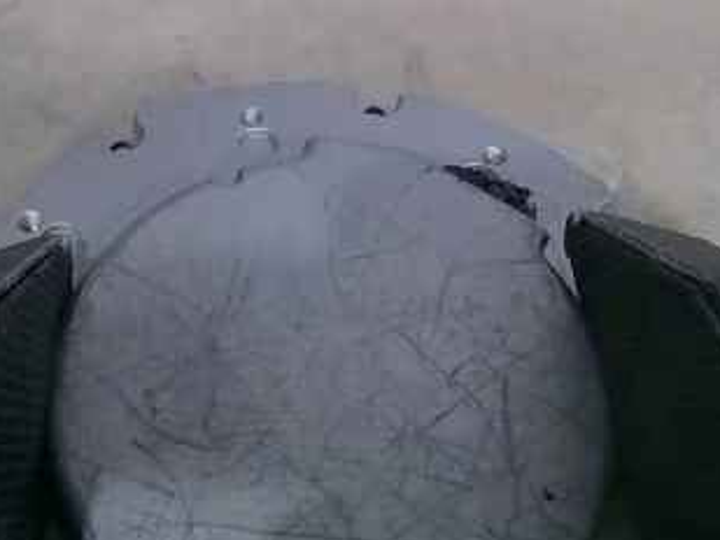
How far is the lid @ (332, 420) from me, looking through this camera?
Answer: 9 centimetres, roughly.
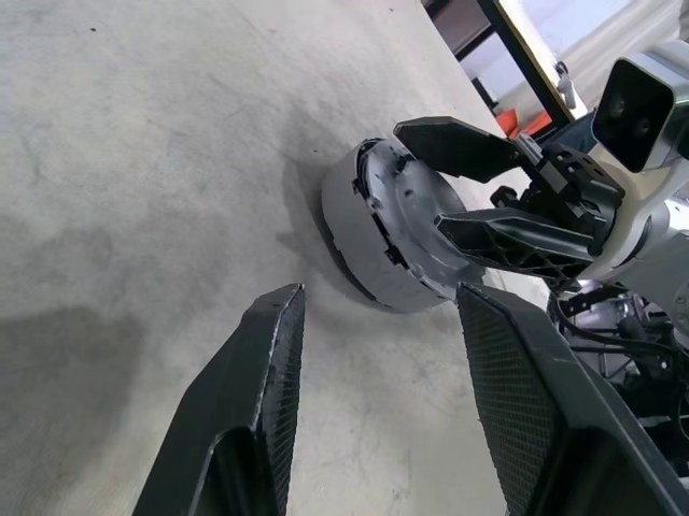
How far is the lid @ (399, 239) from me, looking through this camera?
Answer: 18 centimetres, roughly.
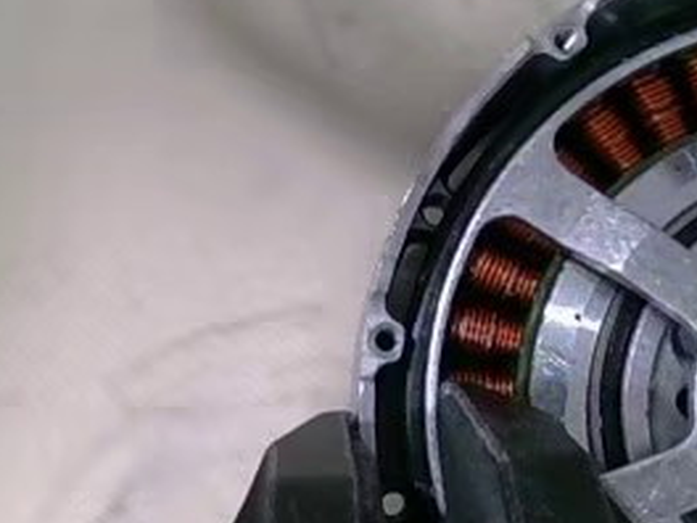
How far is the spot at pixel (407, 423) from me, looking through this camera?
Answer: 11 centimetres, roughly.
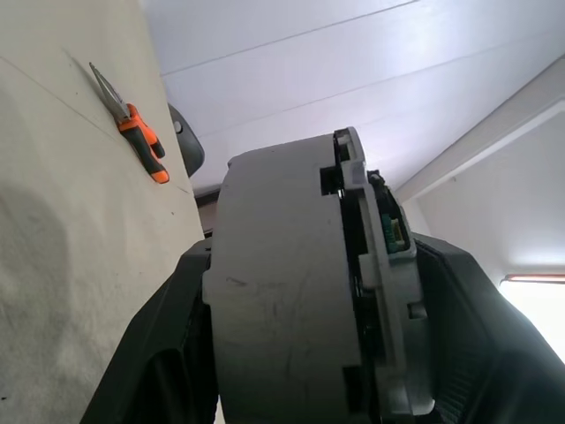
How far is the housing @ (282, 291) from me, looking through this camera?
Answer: 7 centimetres, roughly.
